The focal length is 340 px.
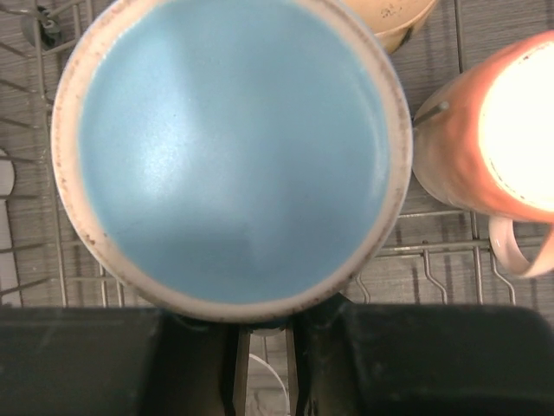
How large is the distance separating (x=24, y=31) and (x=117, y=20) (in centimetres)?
30.9

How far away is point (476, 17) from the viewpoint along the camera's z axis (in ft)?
0.858

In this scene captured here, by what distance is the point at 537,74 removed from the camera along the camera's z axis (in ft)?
0.449

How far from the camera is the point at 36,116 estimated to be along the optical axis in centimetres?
31.2

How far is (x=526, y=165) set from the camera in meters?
0.141

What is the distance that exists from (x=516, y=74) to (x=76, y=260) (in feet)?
1.134

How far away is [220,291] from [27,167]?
1.095ft

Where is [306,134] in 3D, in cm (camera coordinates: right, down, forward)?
(0.7, -1.6, 6.9)

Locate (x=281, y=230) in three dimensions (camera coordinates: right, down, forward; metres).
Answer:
(0.002, 0.004, 0.070)

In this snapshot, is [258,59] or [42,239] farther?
[42,239]

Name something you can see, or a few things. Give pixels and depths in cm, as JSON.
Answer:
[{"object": "salmon pink cup", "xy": [485, 139], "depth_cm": 14.3}, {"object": "cream cup", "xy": [390, 17], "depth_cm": 16.0}]

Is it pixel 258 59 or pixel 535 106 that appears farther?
pixel 535 106

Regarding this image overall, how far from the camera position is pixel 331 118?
0.069 metres

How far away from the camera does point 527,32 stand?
0.257 metres

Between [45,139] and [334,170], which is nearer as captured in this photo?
[334,170]

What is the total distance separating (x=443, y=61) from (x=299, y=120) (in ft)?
0.841

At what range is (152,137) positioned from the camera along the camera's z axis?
7.0 centimetres

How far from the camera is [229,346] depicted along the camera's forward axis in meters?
0.068
